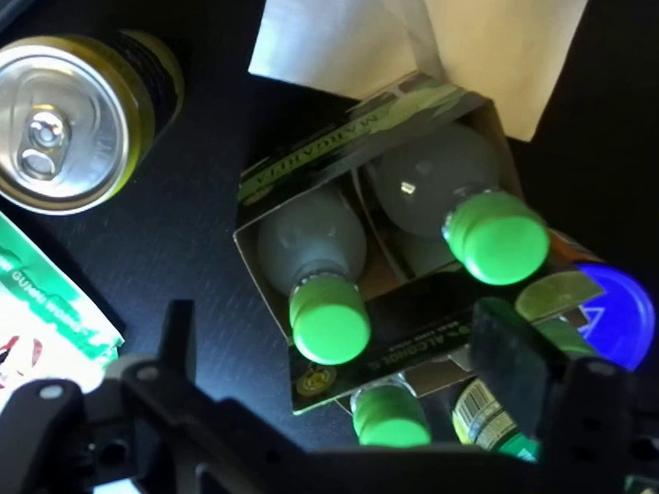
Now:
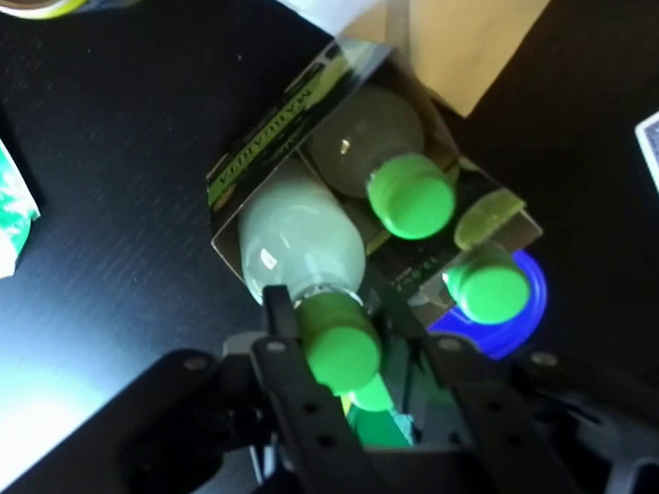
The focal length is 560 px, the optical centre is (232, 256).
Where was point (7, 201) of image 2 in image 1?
[91, 335]
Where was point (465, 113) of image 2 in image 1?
[524, 141]
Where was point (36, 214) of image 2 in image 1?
[120, 340]
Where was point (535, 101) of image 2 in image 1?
[598, 109]
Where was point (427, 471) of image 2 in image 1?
on the gripper
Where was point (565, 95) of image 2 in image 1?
[629, 95]
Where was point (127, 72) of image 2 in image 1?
[175, 190]
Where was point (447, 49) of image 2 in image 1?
[487, 86]
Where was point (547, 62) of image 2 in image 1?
[600, 68]
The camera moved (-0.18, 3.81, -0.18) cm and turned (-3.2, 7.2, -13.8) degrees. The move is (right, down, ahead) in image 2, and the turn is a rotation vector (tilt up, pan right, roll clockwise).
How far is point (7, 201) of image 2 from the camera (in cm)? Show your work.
Match in image 1: (91, 335)
Lens distortion: small
Without the rotation = (91, 335) rotated by (3.2, -7.2, 13.8) degrees = (3, 260)
Parallax in y = 260 - 201 = 59 px
Pixels from centre = 260 - 256 = 4 px
Depth = (focal length * move down - pixels from centre * move ahead) / parallax = (560 * 3.81 - 4 * (-0.18)) / 59 = (2133.6 - (-0.72)) / 59 = 2134.32 / 59 = 36.2 cm
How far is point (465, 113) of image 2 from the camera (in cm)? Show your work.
Match in image 1: (524, 141)
Lens distortion: small
Without the rotation = (524, 141) rotated by (3.2, -7.2, 13.8) degrees = (464, 178)
Parallax in y = 178 - 113 = 65 px
Pixels from centre = 178 - 256 = -78 px
Depth = (focal length * move down - pixels from centre * move ahead) / parallax = (560 * 3.81 - (-78) * (-0.18)) / 65 = (2133.6 - 14.04) / 65 = 2119.56 / 65 = 32.6 cm
